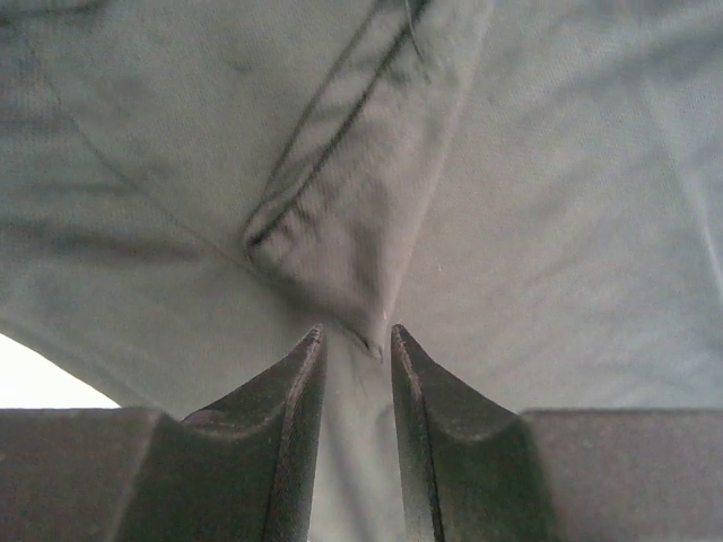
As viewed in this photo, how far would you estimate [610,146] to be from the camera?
16.1 centimetres

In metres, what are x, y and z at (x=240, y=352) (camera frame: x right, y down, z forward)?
(-0.051, 0.032, 0.184)

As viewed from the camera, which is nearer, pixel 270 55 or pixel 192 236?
pixel 270 55

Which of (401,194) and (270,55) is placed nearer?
(270,55)

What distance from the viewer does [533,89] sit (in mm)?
148

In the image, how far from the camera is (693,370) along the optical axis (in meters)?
0.225

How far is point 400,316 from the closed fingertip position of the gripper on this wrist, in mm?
41

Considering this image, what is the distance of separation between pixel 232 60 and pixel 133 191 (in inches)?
2.15

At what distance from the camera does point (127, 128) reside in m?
0.138

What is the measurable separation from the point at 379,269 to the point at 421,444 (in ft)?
0.350

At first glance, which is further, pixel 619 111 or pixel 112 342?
pixel 112 342

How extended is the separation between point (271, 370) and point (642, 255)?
0.166m

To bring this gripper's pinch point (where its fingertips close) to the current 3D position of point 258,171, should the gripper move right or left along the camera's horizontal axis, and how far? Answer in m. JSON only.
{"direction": "left", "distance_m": 0.034}

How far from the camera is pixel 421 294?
182 millimetres

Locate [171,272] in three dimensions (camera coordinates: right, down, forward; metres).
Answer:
(-0.071, -0.001, 0.164)

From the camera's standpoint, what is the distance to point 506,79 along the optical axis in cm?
14.5

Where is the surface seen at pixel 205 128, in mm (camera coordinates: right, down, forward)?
(-50, -47, 141)

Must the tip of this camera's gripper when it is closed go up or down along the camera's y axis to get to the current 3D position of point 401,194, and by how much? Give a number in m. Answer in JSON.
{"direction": "up", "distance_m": 0.048}

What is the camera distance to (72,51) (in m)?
0.126

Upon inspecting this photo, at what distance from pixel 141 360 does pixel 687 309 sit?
0.244 metres

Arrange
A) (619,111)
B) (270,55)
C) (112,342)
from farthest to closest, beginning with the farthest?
(112,342)
(619,111)
(270,55)

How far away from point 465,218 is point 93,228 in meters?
0.134

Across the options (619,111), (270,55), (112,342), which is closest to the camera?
(270,55)

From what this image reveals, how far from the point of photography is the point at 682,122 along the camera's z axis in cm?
16.0

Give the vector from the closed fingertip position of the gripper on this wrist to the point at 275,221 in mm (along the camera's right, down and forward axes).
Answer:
(-29, -38, 9)

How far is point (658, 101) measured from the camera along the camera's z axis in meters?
0.156

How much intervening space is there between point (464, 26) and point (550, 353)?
146 millimetres
